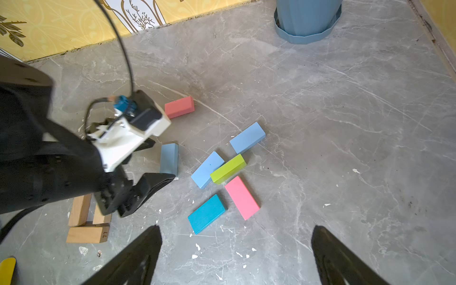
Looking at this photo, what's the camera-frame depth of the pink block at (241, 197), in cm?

around 25.6 centimetres

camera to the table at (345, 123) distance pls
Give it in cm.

around 28.0 centimetres

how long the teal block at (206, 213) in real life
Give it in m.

around 0.063 metres

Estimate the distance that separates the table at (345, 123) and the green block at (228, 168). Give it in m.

around 0.217 metres

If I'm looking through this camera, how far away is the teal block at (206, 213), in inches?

around 10.1 inches

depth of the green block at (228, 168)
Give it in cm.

around 26.2 centimetres

